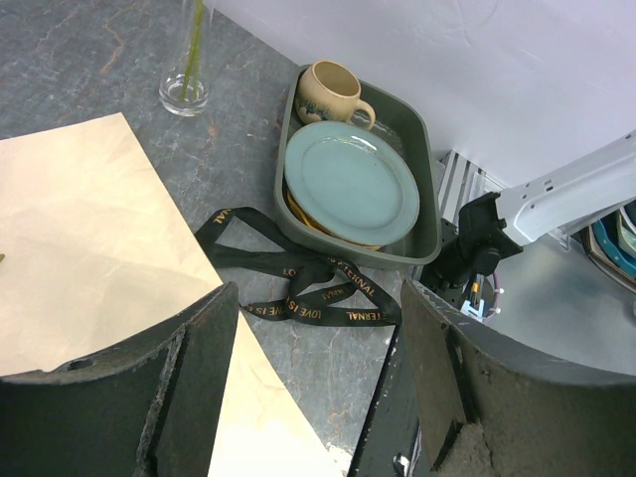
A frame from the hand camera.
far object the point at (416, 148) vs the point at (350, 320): The point at (416, 148).
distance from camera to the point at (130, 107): 53.7 cm.
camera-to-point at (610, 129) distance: 68.4 cm.
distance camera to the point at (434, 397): 10.7 cm.
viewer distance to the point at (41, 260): 39.5 cm.
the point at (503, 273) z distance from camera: 67.6 cm.
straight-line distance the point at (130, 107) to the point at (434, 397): 57.2 cm.
